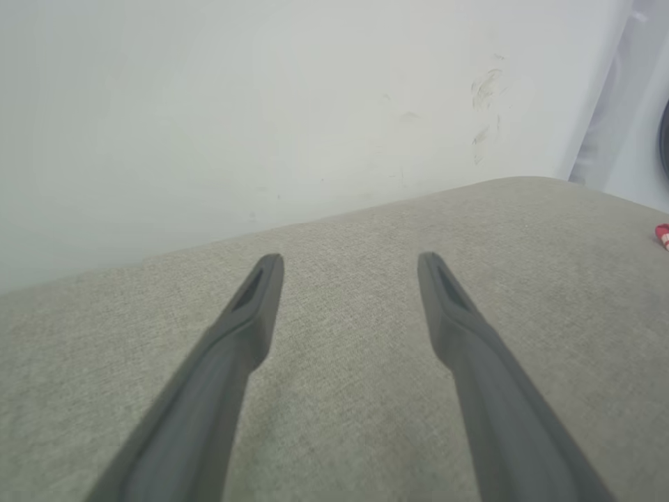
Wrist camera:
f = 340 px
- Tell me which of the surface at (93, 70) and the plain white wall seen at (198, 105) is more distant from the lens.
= plain white wall seen at (198, 105)
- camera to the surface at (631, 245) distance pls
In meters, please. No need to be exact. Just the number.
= 0.29
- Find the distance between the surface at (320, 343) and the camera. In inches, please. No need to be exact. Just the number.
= 7
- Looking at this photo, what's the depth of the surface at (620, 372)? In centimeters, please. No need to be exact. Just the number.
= 16
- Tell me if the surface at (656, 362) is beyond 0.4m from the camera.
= No
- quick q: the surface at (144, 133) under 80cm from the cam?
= Yes
